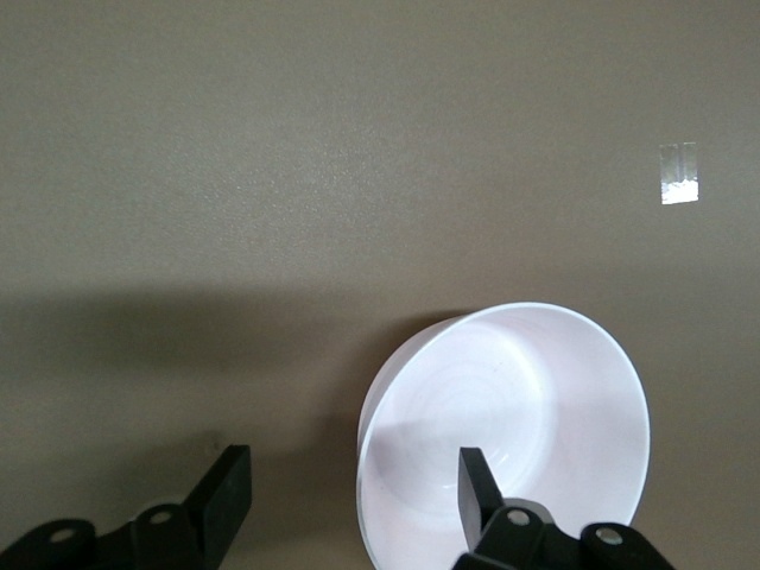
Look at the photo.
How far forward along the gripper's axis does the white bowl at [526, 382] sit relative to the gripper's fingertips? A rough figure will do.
About 5 centimeters, forward only.
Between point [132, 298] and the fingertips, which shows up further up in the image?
Point [132, 298] is further up in the image.
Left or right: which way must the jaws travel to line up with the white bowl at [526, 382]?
Looks like right.
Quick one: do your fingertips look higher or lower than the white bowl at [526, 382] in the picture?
In the picture, the fingertips appear lower than the white bowl at [526, 382].
